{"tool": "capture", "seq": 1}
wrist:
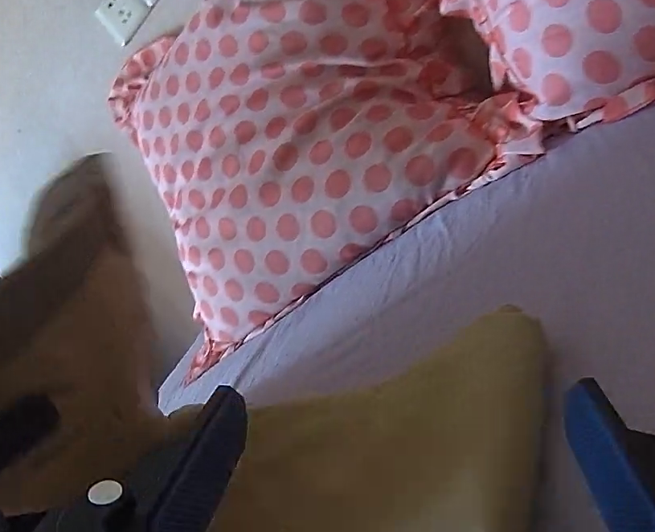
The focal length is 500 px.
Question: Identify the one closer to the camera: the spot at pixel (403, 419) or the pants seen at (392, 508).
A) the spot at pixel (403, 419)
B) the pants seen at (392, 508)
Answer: B

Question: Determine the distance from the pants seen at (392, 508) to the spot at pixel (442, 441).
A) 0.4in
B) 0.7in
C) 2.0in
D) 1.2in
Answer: D

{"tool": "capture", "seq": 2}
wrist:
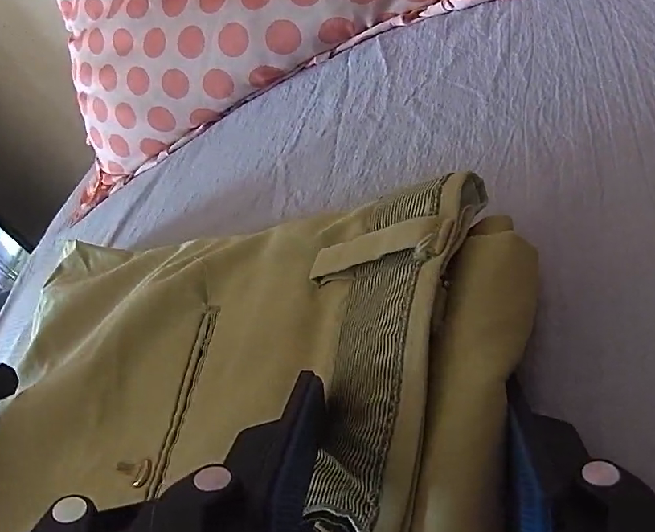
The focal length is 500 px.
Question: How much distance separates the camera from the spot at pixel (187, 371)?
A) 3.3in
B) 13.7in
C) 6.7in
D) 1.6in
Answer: C

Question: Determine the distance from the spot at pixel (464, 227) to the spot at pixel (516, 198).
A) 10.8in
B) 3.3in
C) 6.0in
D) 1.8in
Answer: D

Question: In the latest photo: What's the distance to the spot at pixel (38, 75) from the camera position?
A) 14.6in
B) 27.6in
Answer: B

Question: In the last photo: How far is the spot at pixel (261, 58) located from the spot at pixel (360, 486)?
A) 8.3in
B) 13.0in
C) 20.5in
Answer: B

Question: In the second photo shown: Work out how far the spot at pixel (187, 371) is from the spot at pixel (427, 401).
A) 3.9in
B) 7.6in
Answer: A

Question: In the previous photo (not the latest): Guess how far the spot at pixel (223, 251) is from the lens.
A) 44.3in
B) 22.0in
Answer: B

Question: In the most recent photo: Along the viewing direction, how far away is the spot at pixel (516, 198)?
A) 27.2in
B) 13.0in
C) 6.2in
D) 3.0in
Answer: C

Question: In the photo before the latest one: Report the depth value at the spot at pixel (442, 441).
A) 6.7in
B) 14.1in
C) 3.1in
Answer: A

